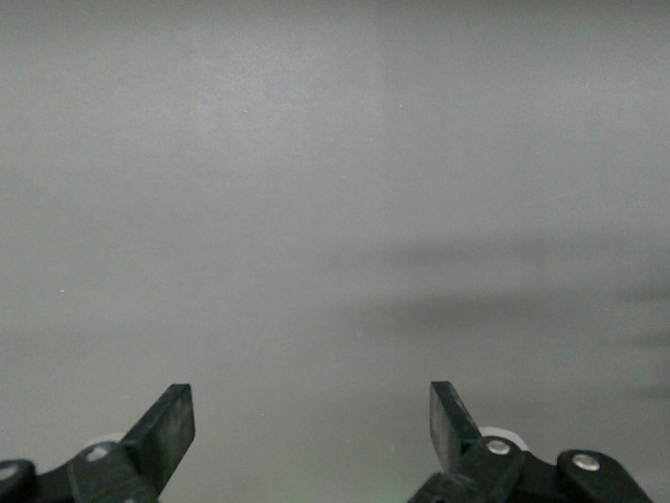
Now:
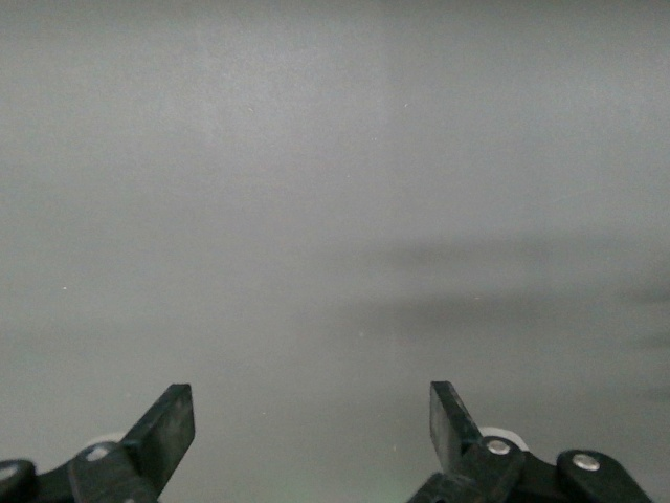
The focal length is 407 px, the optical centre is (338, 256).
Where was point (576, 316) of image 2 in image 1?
[573, 315]
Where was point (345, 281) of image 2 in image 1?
[342, 281]
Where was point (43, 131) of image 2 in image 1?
[39, 134]
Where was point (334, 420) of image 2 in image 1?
[332, 421]
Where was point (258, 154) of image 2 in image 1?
[253, 156]
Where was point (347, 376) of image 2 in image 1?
[344, 377]
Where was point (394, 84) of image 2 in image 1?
[388, 84]
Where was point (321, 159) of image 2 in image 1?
[317, 160]
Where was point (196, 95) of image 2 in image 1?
[191, 98]
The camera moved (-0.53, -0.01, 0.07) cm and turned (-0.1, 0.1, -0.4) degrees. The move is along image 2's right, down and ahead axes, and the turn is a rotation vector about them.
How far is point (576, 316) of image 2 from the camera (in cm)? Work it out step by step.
In image 1: (573, 315)
Lens distortion: small
Without the rotation = (573, 315) rotated by (0.1, -0.1, 0.4) degrees = (572, 316)
Parallax in x = 572 - 576 = -4 px, too small to triangulate
Depth ≈ 52.6 cm
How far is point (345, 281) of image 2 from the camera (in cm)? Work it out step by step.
In image 1: (342, 281)
Lens distortion: small
Without the rotation = (342, 281) rotated by (0.1, -0.1, 0.4) degrees = (341, 280)
Parallax in x = 341 - 345 = -4 px, too small to triangulate
Depth ≈ 52.3 cm
